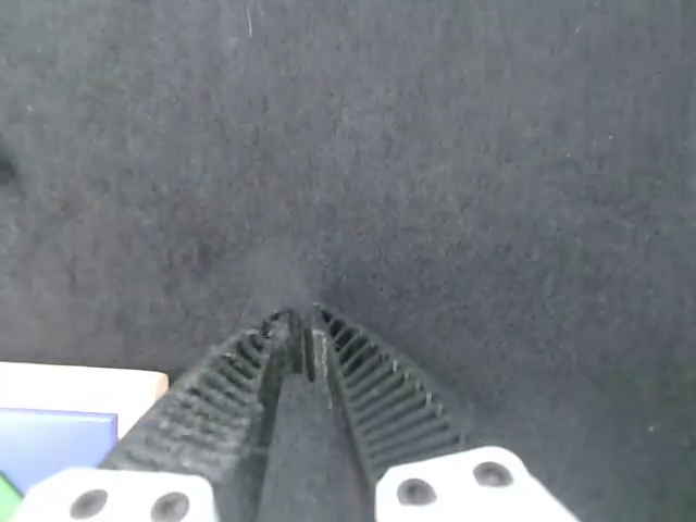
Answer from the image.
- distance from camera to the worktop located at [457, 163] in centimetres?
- 13.5 cm
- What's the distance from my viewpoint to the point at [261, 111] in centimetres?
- 13.7 cm
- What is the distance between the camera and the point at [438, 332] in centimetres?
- 13.8 cm
